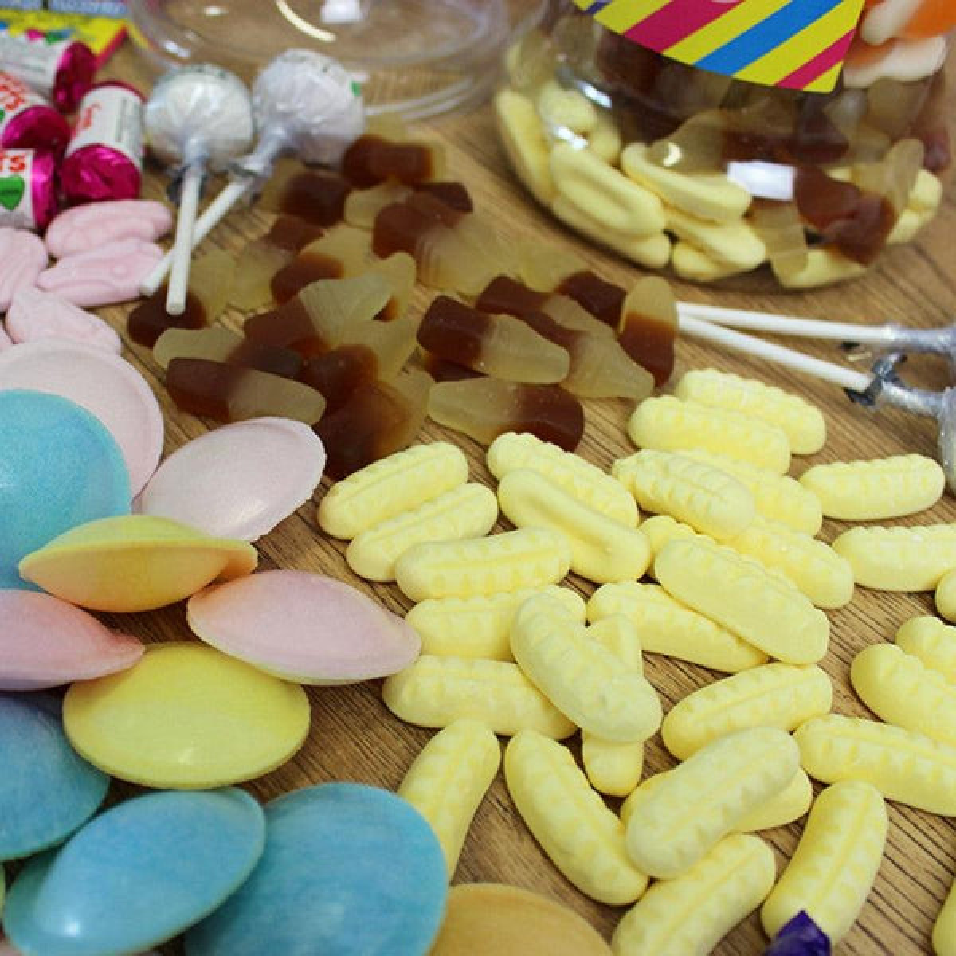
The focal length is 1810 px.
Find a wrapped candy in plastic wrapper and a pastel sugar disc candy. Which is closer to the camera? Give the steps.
Wrapped candy in plastic wrapper: at (195, 144), depth ≈ 39.1 cm
Pastel sugar disc candy: at (185, 717), depth ≈ 27.8 cm
Compare the depths: 27.8 < 39.1
Closer: pastel sugar disc candy
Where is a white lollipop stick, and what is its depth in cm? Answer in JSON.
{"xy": [789, 324], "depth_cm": 37.7}
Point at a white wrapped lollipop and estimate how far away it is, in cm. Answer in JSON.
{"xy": [287, 126], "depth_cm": 39.8}
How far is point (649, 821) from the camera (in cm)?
27.6
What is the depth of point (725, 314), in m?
0.380
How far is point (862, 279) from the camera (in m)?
0.405
